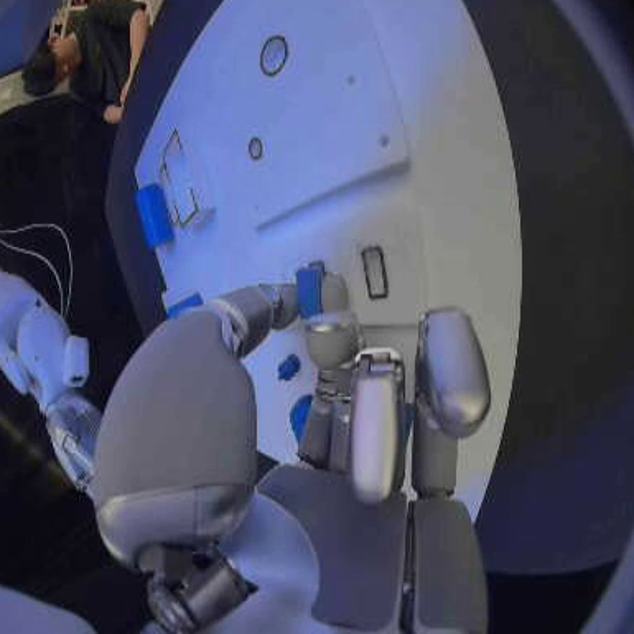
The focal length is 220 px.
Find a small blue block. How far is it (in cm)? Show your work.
Location: (152, 205)
Endpoints: (146, 187), (161, 243)
Span in pixels = sqrt((161 - 146)**2 + (243 - 187)**2) = 58 px
Physical span ~ 5.7 cm
Distance from the camera = focal length * physical span / span in pixels = 220 * 5.7 / 58 = 21.6 cm
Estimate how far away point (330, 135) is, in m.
0.097
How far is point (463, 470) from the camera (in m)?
0.118
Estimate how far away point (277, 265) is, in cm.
15.3
